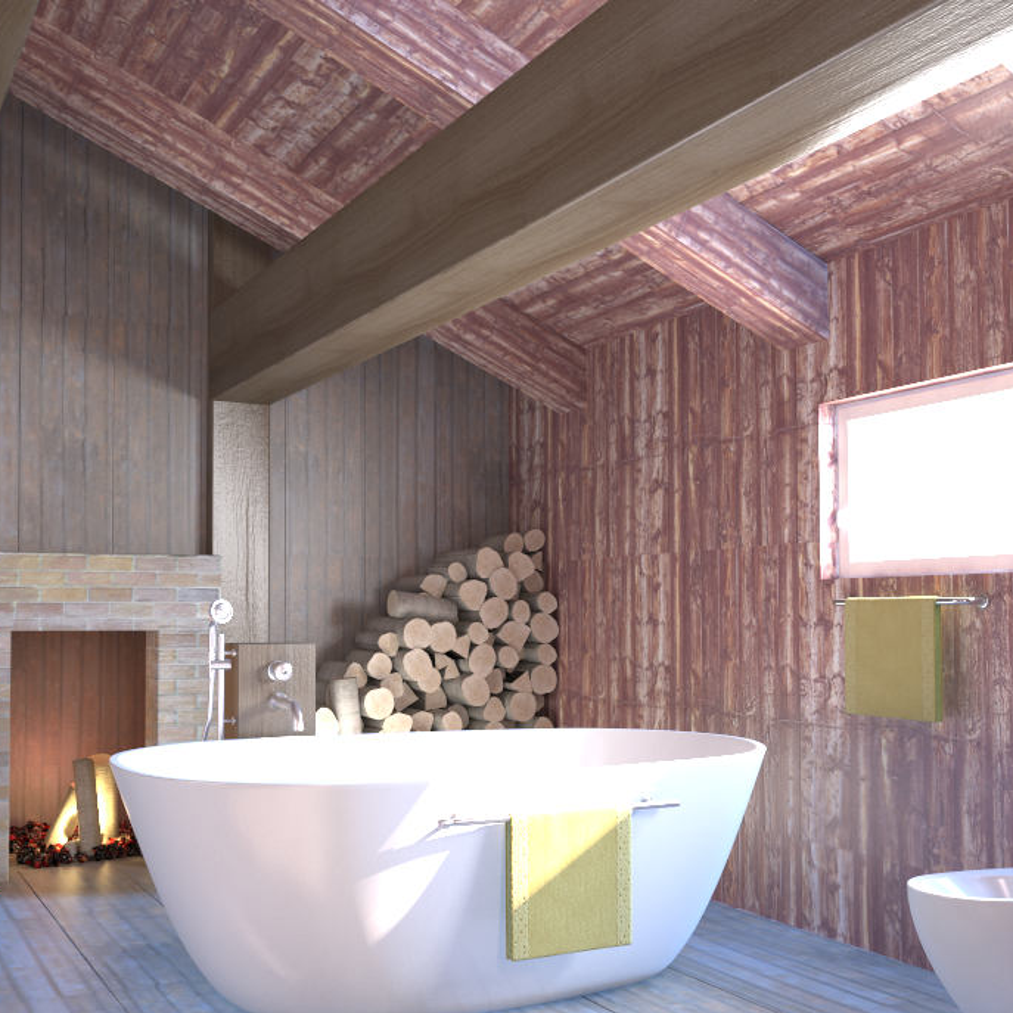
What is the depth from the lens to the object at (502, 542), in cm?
607.7
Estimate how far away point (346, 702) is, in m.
5.457
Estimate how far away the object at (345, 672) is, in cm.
573.4
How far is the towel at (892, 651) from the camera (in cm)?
391.1
